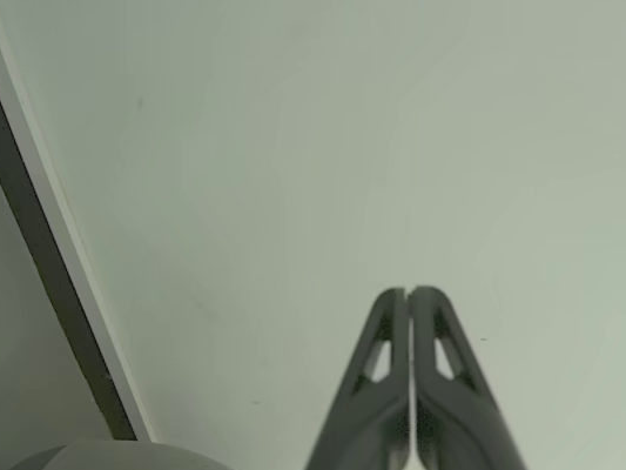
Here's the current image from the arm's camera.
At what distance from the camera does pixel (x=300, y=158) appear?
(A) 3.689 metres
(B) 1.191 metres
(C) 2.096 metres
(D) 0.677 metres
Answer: D
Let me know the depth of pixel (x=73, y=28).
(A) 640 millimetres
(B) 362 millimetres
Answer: A
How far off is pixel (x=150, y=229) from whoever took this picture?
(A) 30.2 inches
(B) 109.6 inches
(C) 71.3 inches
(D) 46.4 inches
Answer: A
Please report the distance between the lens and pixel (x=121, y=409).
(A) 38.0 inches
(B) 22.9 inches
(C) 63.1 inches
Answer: A
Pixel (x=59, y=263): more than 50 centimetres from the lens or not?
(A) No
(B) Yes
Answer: B
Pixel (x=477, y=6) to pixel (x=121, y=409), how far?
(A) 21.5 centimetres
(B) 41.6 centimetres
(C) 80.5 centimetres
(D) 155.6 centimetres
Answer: C
